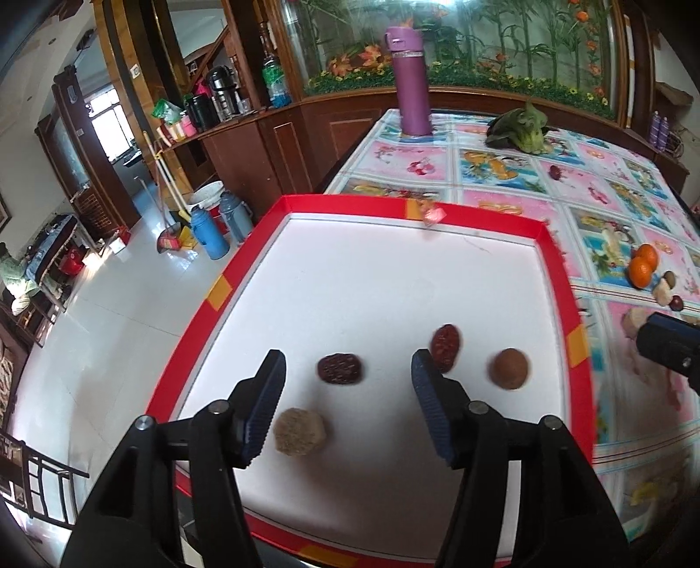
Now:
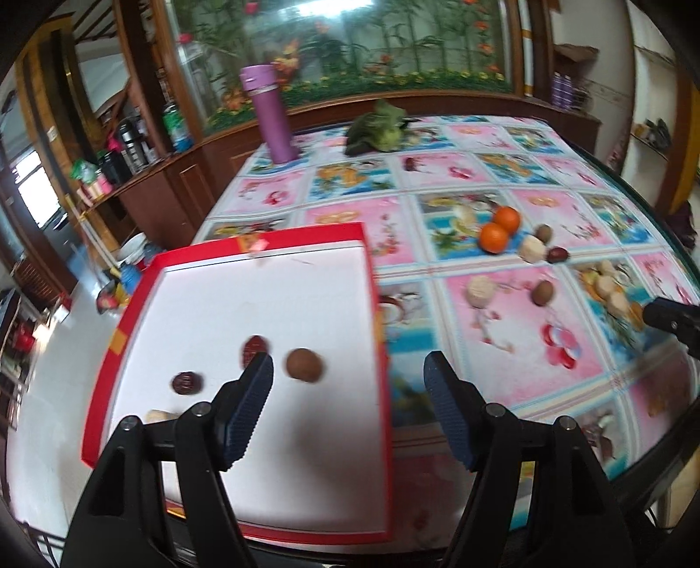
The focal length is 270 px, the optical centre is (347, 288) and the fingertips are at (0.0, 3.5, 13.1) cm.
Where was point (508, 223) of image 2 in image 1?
[651, 261]
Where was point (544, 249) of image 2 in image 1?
[671, 295]
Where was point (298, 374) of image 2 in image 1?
[506, 378]
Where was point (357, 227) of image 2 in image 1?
[539, 226]
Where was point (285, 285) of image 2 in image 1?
[465, 269]
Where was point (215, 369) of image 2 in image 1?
[379, 355]
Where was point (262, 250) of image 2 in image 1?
[438, 221]
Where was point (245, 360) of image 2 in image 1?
[443, 354]
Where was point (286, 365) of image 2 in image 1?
[494, 366]
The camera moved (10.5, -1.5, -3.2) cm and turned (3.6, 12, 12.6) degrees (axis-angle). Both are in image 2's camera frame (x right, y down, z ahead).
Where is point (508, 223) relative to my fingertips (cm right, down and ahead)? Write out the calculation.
Match in image 1: (651, 261)
Lens distortion: too large to triangulate
Depth by eye ≈ 23.6 cm
Right of the camera ≈ 16.7 cm
Down from the camera ≈ -6.7 cm
Offset = (right, down, depth) − fingertips = (16.7, -6.7, 23.6) − (0.0, 3.5, 13.1) = (16.7, -10.2, 10.5) cm
If I closed now, would that point be between the fingertips? no
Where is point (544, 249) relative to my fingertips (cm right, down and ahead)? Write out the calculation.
Match in image 1: (671, 295)
Lens distortion: too large to triangulate
Depth by eye ≈ 21.8 cm
Right of the camera ≈ 20.1 cm
Down from the camera ≈ -3.9 cm
Offset = (right, down, depth) − fingertips = (20.1, -3.9, 21.8) − (0.0, 3.5, 13.1) = (20.1, -7.4, 8.7) cm
If I closed now, would that point be between the fingertips? no
